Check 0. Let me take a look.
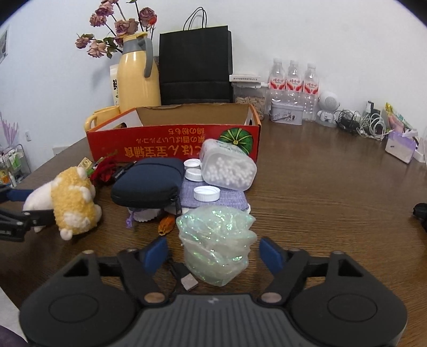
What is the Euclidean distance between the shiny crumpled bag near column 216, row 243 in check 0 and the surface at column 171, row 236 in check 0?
approximately 8.3 cm
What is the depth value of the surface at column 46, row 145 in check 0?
approximately 103.3 cm
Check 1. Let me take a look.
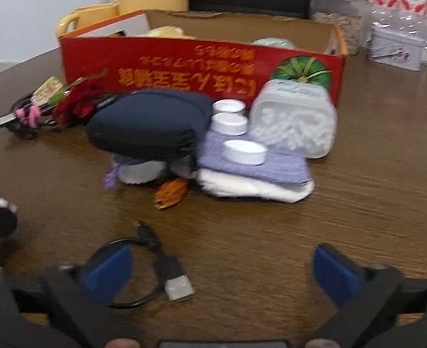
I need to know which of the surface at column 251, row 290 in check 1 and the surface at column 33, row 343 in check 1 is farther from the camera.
the surface at column 251, row 290 in check 1
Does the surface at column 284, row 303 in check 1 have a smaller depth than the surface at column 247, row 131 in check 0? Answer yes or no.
yes
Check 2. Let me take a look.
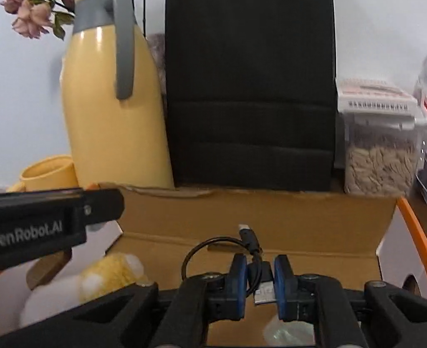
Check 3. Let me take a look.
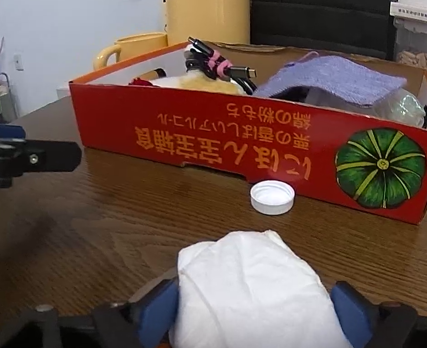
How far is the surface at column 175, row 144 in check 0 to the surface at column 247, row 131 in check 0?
approximately 11.9 cm
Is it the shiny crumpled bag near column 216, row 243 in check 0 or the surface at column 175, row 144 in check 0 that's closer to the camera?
the shiny crumpled bag near column 216, row 243 in check 0
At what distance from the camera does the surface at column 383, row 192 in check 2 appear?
approximately 37.2 cm
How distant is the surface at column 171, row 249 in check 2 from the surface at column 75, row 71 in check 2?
approximately 24.4 cm
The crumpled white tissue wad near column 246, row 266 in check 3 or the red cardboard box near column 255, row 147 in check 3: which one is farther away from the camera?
the red cardboard box
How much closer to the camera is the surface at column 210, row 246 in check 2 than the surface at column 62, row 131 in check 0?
61.9 cm
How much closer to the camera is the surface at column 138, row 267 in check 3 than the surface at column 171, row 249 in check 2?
14.4 cm
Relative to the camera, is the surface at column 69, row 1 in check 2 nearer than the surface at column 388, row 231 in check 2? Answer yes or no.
no
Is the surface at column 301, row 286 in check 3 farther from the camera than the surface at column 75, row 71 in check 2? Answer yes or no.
no
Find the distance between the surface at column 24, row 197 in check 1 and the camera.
approximately 22.4 cm
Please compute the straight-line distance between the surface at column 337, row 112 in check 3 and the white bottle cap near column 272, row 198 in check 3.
approximately 7.2 cm
